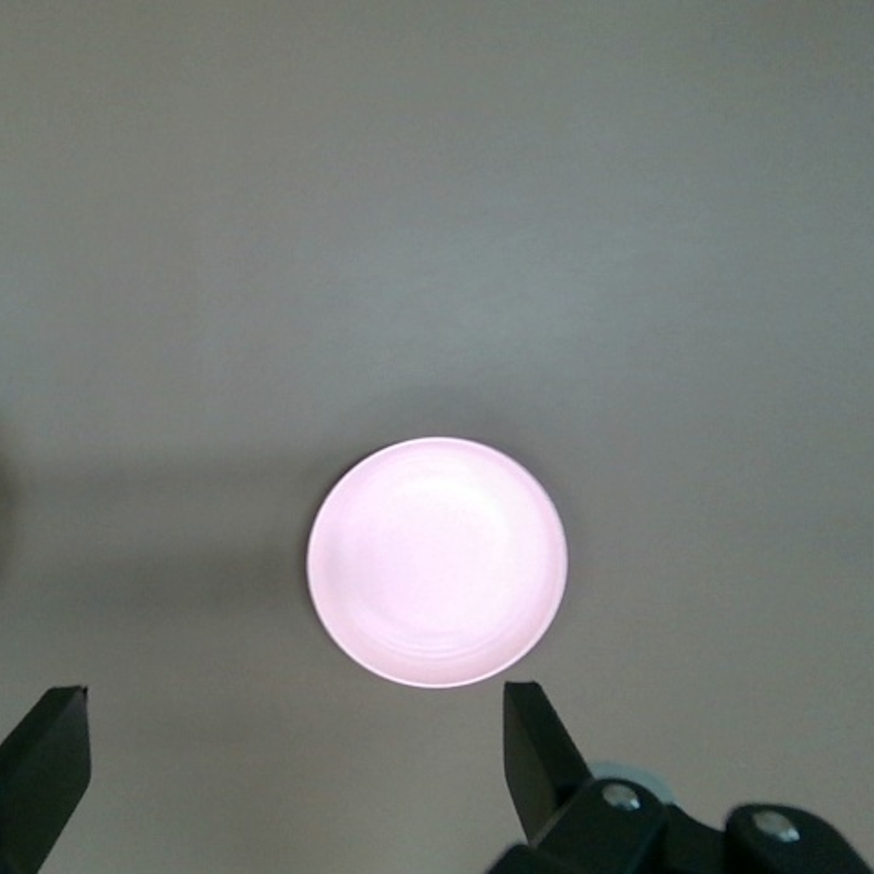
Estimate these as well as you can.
**14 cm wide hole, the pink plate near column 437, row 538 pass or not**
no

**What depth would a depth sensor at the camera report for the pink plate near column 437, row 538? Answer in a sentence.**
It's roughly 55.7 cm from the lens.

